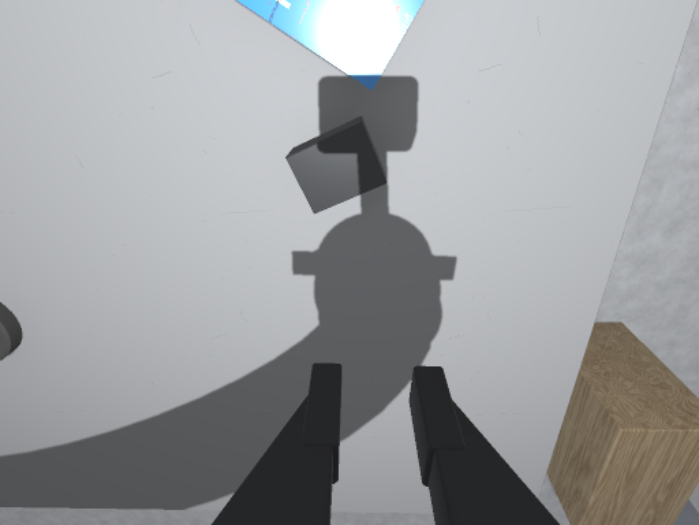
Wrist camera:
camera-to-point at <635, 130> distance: 33.6 cm
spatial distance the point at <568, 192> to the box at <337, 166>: 21.7 cm
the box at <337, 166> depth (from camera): 31.4 cm
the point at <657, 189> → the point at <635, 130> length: 113.5 cm
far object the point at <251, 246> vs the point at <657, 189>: The point at <657, 189>
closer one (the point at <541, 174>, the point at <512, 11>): The point at <512, 11>
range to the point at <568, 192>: 36.2 cm
